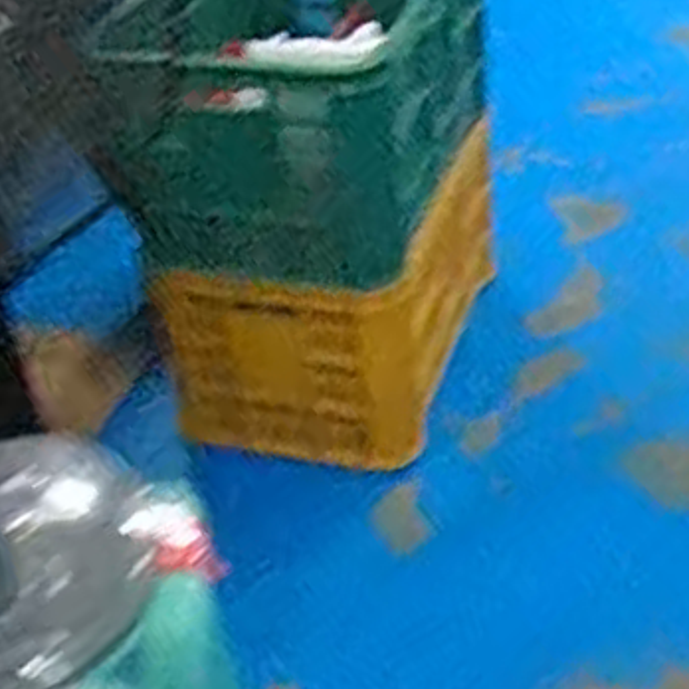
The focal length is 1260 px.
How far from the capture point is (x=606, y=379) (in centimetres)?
175.1

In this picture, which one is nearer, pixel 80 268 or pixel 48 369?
pixel 80 268

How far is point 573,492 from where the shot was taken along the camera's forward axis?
1.656 meters

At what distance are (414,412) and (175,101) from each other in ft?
1.813

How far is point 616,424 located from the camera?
5.567 ft

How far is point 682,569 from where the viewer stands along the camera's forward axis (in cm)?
156.1

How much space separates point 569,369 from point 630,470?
0.637 ft

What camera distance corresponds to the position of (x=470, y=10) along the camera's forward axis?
62.78 inches

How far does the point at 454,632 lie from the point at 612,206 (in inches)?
31.62

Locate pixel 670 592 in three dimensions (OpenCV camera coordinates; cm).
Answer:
(40.2, 30.7, 154.2)

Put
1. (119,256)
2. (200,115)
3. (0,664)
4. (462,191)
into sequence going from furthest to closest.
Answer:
(462,191)
(119,256)
(200,115)
(0,664)

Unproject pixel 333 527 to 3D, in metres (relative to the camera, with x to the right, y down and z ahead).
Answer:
(-0.013, 0.241, 1.675)

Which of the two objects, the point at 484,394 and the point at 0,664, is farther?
the point at 484,394

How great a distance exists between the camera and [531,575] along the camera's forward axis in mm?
1606

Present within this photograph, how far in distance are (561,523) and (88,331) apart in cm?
71.9

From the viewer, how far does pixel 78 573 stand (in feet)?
3.267

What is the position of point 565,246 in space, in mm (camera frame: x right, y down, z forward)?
(347, -154, 1953)

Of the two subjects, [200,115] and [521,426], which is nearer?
[200,115]

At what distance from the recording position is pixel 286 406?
5.565 feet

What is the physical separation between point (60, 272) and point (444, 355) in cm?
51.9

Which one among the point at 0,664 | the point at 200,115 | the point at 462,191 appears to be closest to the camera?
the point at 0,664

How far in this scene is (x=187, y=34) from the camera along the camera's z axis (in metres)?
1.688

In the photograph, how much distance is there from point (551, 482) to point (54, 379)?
2.417 ft
